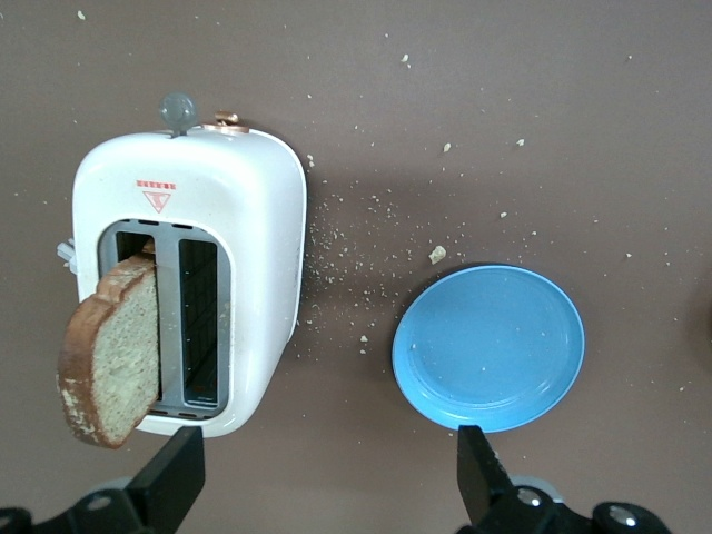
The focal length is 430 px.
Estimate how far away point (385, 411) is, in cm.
50.6
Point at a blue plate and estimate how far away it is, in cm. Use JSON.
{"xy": [487, 345], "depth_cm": 46.6}
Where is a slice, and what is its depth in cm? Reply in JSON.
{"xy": [107, 367], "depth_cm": 24.7}
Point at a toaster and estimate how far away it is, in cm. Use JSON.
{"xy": [216, 189], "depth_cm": 26.2}
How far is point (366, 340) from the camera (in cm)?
47.5
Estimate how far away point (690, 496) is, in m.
0.53
